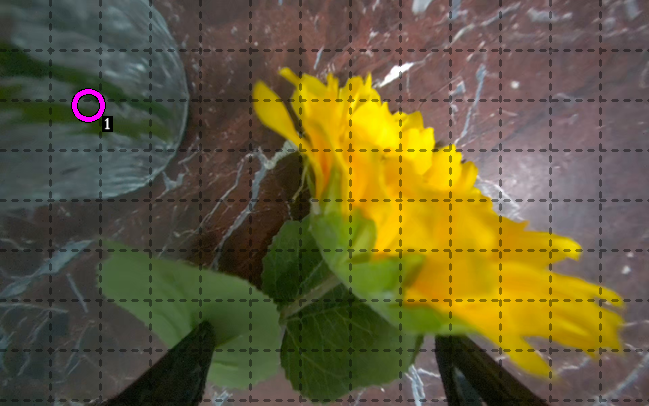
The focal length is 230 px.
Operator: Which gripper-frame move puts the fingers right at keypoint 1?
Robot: 6.4 cm to the left; 8.2 cm up; 0.4 cm forward.
